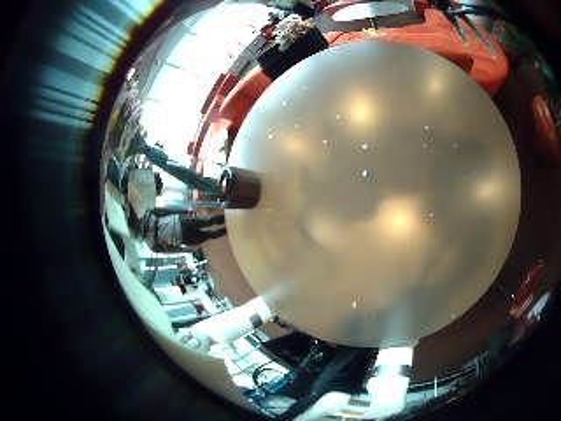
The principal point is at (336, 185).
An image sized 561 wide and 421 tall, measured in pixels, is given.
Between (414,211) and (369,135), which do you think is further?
(369,135)

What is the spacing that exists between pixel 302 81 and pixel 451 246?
0.539m

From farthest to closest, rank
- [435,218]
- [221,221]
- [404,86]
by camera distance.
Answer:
1. [221,221]
2. [404,86]
3. [435,218]

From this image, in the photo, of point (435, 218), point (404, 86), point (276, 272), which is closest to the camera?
point (435, 218)

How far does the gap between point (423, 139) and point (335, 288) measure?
0.334m

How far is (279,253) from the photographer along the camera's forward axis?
0.296 meters

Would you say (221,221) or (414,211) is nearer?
(414,211)

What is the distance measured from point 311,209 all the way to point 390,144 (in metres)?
0.199

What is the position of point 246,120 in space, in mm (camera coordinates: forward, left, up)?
(437, 371, 267)

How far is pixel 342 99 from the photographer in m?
0.266

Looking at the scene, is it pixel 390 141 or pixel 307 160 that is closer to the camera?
pixel 390 141

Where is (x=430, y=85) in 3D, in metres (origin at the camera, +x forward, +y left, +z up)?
(0.188, -0.192, 0.205)

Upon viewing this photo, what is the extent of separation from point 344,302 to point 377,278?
100mm

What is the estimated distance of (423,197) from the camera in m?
0.190

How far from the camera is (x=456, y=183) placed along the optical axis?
0.168 metres

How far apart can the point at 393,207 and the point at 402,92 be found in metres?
0.229

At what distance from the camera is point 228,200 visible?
26.1cm

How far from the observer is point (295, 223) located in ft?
0.927

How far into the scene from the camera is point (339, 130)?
0.857 feet

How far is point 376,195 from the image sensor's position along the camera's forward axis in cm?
22.1

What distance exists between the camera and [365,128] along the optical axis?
239 millimetres

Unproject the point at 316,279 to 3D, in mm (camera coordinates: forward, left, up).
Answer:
(249, 45, -208)

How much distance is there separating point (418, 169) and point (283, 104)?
403 mm
